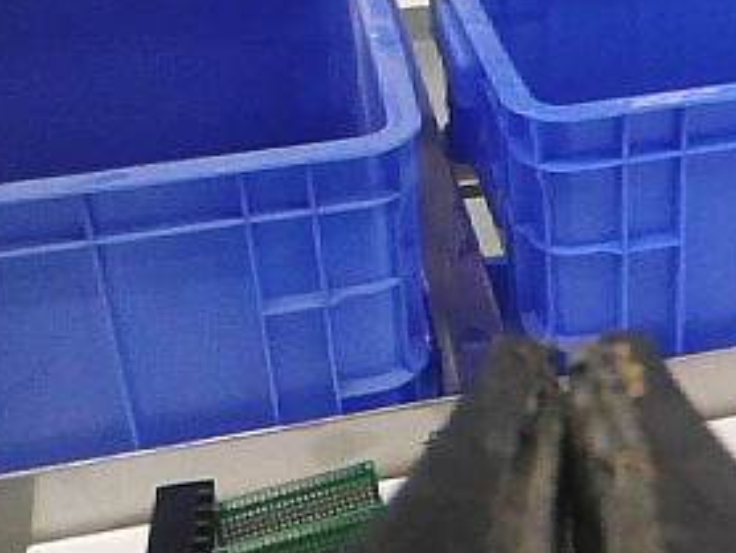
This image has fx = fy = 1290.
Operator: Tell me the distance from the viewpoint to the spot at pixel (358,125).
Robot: 87.2 cm
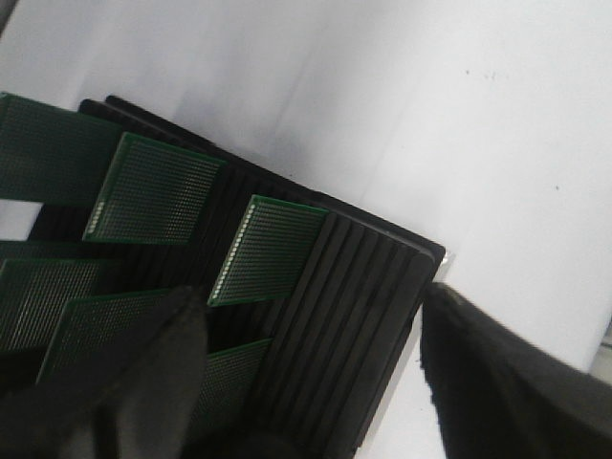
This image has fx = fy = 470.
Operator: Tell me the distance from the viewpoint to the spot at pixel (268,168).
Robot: 33.3 cm
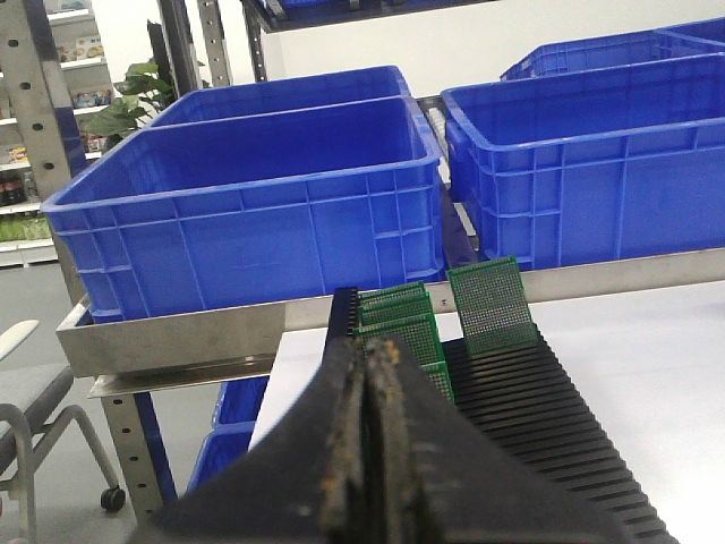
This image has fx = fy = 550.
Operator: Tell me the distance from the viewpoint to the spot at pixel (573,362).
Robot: 49.8 cm
